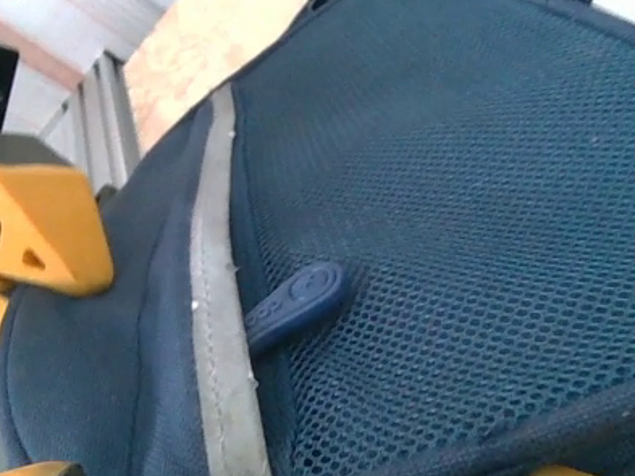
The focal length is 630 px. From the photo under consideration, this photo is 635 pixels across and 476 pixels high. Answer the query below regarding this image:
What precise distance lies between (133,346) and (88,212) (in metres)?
0.04

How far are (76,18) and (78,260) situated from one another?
0.56m

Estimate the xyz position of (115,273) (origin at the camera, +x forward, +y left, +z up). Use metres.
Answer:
(0.156, 0.051, -0.009)

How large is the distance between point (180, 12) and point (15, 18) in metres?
0.17

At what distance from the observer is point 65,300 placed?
0.478 feet

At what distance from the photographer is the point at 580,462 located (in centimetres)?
8.7

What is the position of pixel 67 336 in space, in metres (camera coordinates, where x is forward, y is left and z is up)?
(0.136, 0.055, -0.022)

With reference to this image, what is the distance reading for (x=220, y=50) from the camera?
0.49 meters

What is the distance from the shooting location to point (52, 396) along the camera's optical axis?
0.404 ft

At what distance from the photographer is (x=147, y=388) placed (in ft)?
0.40

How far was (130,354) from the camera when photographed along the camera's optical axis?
5.20 inches

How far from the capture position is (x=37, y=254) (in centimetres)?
14.3

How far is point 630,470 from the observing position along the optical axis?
9.0 cm

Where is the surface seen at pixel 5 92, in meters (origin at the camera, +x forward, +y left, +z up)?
(0.194, 0.097, 0.045)

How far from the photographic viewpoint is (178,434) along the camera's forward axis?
0.359ft

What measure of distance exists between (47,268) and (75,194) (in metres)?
0.02

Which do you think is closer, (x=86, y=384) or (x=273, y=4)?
(x=86, y=384)
